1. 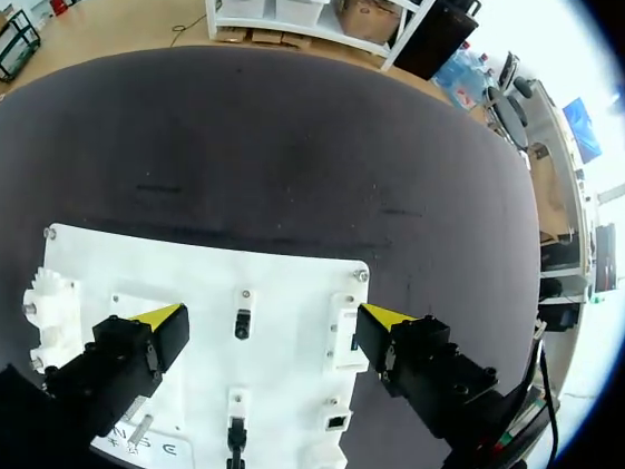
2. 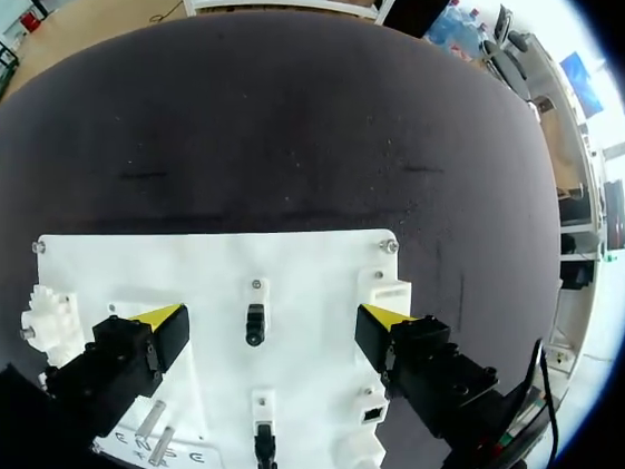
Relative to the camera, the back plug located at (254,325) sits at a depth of 0.112 m.
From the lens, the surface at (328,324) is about 0.141 m away.
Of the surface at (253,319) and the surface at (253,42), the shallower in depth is the surface at (253,319).
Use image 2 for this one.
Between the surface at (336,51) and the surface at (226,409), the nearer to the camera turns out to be the surface at (226,409).
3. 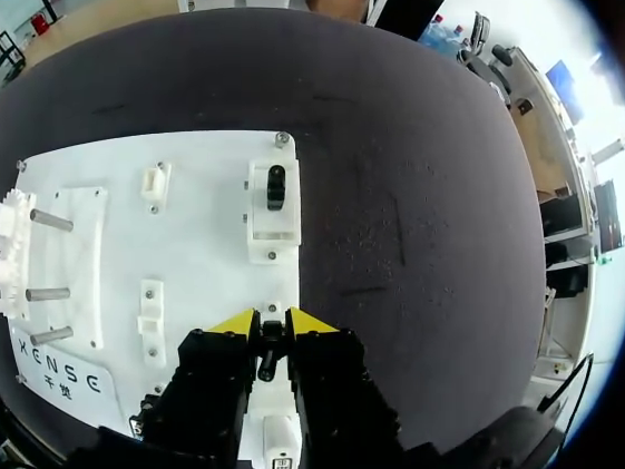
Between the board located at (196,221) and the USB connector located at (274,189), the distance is 0.064 m.
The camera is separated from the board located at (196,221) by 0.134 m.
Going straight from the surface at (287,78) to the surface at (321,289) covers 0.179 m.
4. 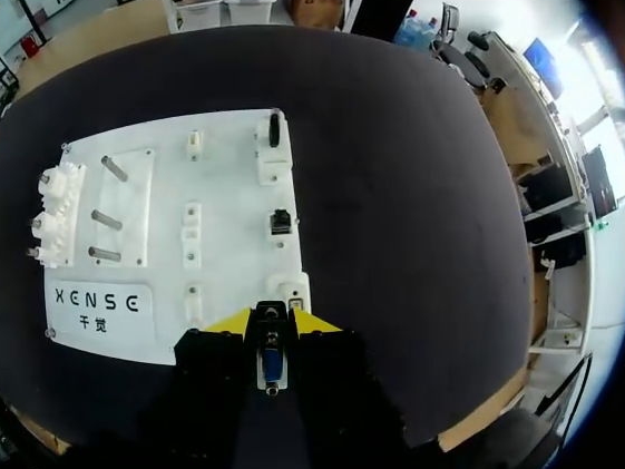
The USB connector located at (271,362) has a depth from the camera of 0.093 m.
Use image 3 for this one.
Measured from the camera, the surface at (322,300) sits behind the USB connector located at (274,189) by 0.050 m.
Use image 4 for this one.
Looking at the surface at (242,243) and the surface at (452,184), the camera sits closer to the surface at (242,243).
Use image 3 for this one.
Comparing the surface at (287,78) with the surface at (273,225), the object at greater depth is the surface at (287,78).
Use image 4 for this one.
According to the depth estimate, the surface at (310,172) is 0.233 m from the camera.
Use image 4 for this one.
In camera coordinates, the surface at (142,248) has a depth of 0.169 m.
